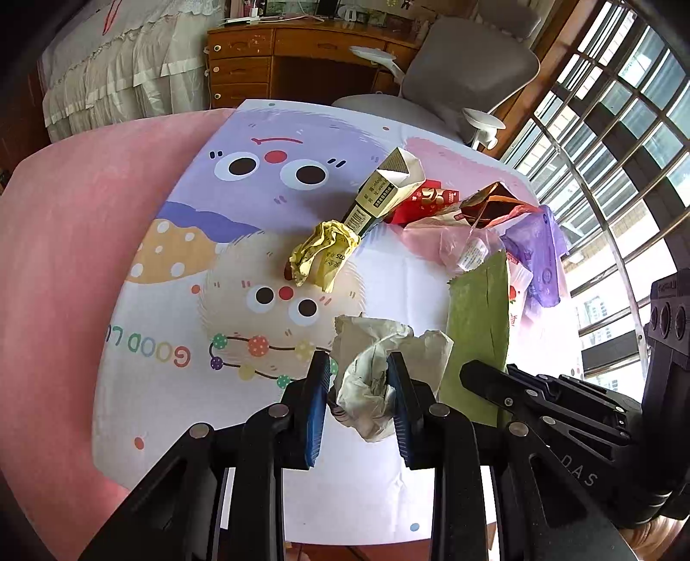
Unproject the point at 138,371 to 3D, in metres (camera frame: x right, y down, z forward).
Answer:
(-0.227, 0.078, 0.198)

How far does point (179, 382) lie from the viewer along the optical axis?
0.207m

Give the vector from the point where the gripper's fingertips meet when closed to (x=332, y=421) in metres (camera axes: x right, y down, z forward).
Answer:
(-0.022, 0.082, 0.098)

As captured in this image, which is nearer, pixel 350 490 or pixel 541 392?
pixel 541 392

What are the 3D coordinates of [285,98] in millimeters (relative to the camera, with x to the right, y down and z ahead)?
(-377, -1052, 1088)

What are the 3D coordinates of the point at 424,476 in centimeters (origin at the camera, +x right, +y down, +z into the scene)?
(7.0, 18.5, 22.0)

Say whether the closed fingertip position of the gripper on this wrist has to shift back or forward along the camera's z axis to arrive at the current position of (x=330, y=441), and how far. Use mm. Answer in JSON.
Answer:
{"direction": "forward", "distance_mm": 89}

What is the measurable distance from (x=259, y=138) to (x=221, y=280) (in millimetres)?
268

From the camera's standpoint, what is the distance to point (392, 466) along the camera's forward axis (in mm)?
220

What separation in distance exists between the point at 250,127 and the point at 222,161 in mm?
107

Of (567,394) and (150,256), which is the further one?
(150,256)

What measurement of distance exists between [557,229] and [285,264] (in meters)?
0.387

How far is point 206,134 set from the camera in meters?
0.523

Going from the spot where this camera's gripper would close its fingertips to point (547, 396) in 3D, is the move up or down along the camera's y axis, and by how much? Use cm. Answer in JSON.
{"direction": "down", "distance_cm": 2.3}

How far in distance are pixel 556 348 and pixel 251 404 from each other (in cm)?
42.5

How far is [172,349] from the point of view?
0.218 meters

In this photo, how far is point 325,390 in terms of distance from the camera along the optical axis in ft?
0.343

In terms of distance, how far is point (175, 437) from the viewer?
18.5 cm

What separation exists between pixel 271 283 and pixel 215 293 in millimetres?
63

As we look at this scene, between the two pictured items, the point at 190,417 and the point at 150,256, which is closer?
the point at 190,417

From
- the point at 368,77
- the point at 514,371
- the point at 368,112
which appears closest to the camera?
the point at 514,371

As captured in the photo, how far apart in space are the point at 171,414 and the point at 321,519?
0.176 metres

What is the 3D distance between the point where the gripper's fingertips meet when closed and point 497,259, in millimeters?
112

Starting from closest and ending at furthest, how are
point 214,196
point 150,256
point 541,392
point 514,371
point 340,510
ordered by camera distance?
point 541,392 → point 514,371 → point 340,510 → point 150,256 → point 214,196

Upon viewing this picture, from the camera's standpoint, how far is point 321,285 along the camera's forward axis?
267mm

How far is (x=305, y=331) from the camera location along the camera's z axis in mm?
258

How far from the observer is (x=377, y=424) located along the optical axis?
11.2 cm
